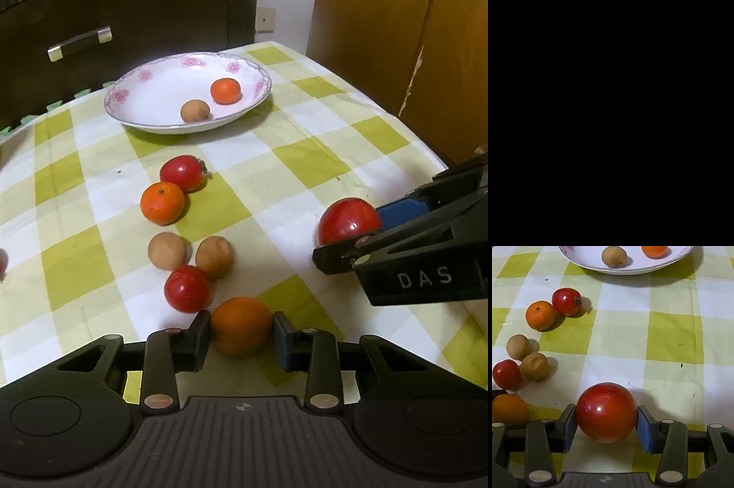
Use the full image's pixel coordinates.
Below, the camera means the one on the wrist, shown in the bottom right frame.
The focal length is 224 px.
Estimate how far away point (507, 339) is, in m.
0.236
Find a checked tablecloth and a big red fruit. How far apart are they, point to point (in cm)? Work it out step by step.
Checked tablecloth: pixel (675, 336), depth ≈ 21.0 cm
Big red fruit: pixel (606, 413), depth ≈ 12.2 cm
Difference in the image plane ≈ 8.5 cm
Depth difference = 21.0 − 12.2 = 8.8 cm
Distance = √(difference in the image plane² + depth difference²) = √(8.5² + 8.8²) = 12.2 cm
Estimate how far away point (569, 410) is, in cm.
12.4
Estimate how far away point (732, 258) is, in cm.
25.0
